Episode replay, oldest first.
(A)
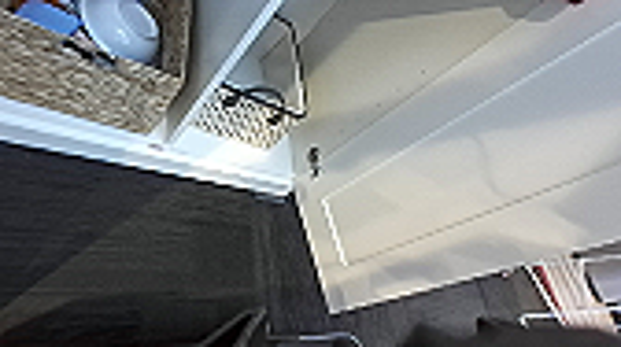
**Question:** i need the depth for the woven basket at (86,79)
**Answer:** about 23.8 in

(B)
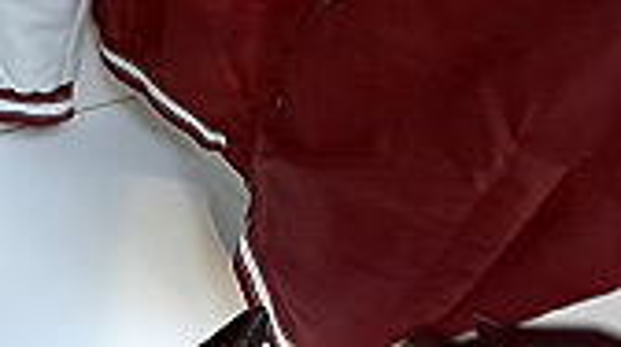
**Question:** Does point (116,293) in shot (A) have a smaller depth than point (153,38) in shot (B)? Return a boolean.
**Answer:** false

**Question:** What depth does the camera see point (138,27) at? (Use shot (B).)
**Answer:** about 14.1 in

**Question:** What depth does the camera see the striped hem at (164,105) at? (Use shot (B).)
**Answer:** about 15.1 in

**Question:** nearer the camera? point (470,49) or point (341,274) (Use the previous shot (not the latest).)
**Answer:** point (470,49)

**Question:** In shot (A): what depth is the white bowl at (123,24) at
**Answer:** about 29.3 in

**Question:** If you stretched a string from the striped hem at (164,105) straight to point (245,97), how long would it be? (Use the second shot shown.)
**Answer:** about 4.4 in

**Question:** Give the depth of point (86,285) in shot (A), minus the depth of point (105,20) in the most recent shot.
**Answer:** 11.4 in

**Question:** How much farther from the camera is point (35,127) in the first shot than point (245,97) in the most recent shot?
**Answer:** 12.2 in

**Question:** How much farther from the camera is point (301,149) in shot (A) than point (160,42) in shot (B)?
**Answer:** 27.8 in

